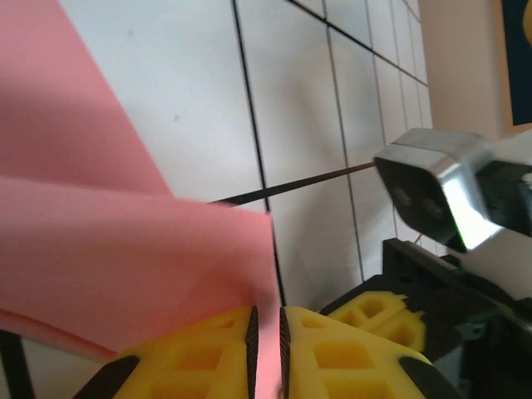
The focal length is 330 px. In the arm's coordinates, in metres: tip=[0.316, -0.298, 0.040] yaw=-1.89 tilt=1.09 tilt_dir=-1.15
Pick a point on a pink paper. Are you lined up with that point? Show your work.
Pink paper: at (125, 249)
Spot straight below the gripper: (196, 312)
Gap right in the image ~ -0.032 m
Gap up in the image ~ 0.020 m
Image right, in the arm's axes = (cos(yaw), sin(yaw)) = (cos(-1.89), sin(-1.89)) = (-0.314, -0.949)
Image up, in the arm's axes = (-sin(yaw), cos(yaw)) = (0.949, -0.314)
Move = gap right * image right + gap up * image up = -0.032 * (-0.314, -0.949) + 0.020 * (0.949, -0.314) = (0.029, 0.024) m
Target = tip + move = (0.316, -0.298) + (0.029, 0.024) = (0.345, -0.274) m
Distance to move = sqrt(0.029**2 + 0.024**2) = 0.038 m
Lined up (within 0.02 m)? 0.038 >= 0.02, so no
